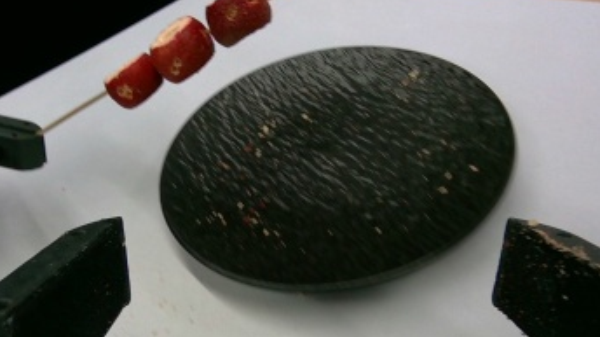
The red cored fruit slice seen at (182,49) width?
Approximately 3.0 centimeters
